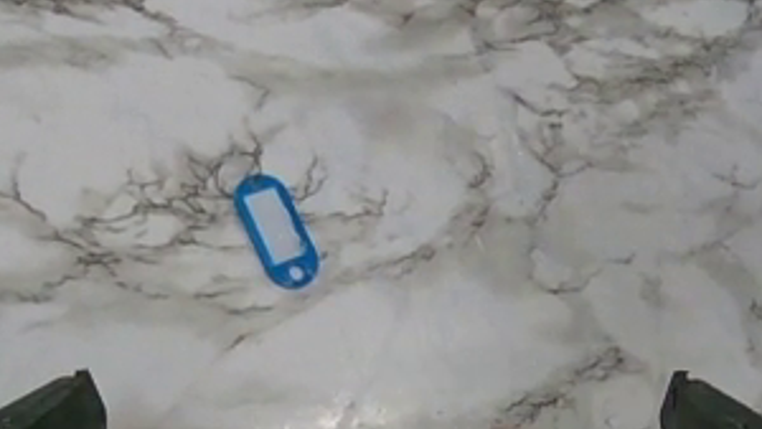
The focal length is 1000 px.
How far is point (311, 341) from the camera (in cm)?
38.2
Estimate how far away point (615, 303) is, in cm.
44.5
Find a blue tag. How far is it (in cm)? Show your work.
Position in the image: (273, 222)
Edges: (251, 177), (301, 285)
Size in the image = √((301 - 251)² + (285 - 177)²) = 119 px
Real size ≈ 4.8 cm
Depth = focal length × real size / size in the image = 1000 × 4.8 / 119 = 40.3 cm
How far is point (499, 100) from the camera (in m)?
0.462
